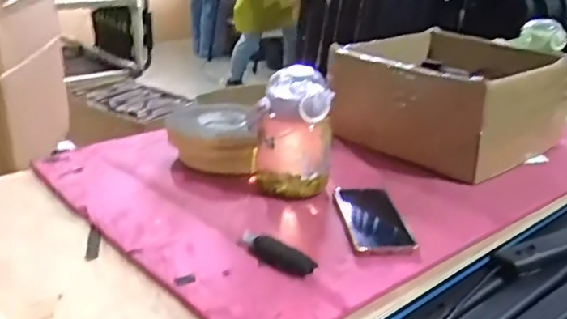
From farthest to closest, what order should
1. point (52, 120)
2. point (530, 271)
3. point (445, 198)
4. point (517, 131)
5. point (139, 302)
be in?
point (52, 120)
point (517, 131)
point (445, 198)
point (530, 271)
point (139, 302)

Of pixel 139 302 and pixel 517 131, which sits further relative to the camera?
pixel 517 131

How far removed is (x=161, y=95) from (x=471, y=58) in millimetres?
1624

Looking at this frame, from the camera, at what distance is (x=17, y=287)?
62.6cm

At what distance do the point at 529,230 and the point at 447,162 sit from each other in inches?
7.38

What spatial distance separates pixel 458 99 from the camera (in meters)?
0.83

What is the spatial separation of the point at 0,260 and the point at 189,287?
24.0cm

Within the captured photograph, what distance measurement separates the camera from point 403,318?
640 mm

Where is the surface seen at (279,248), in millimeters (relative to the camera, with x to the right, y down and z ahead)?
(-5, 103, 655)

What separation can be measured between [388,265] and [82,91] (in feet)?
6.61

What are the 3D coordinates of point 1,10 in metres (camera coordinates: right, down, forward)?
(-0.571, -0.301, 1.156)

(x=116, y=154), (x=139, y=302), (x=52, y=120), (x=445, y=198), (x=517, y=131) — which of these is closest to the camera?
(x=139, y=302)

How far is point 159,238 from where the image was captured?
719 mm

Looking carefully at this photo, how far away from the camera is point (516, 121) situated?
1.02 m

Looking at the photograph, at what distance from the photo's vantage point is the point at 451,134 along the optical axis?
0.87 m

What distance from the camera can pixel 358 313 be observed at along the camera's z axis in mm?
596

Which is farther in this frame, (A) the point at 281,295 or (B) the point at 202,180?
(B) the point at 202,180

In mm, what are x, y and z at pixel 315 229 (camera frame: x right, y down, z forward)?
(42, 91, 746)

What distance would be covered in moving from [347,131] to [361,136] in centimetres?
3.3

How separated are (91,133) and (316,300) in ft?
4.60

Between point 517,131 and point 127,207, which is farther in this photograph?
point 517,131

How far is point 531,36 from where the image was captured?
1.24 metres

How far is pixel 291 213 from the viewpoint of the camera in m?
0.78
